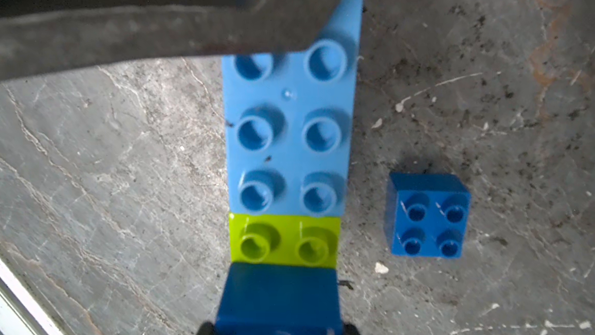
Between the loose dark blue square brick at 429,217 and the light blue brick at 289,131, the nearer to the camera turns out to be the light blue brick.
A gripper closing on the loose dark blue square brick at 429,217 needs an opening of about 3 cm.
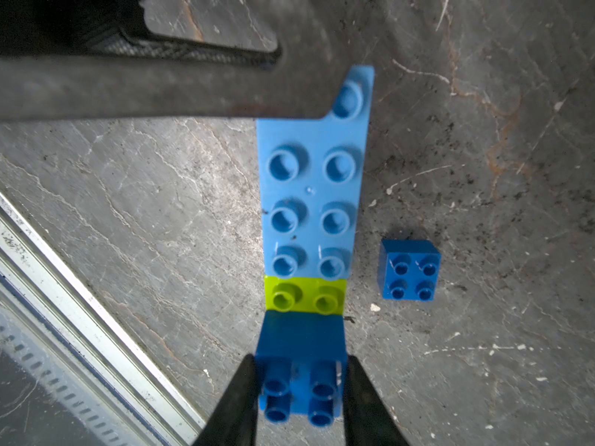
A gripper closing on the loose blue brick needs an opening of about 3 cm.
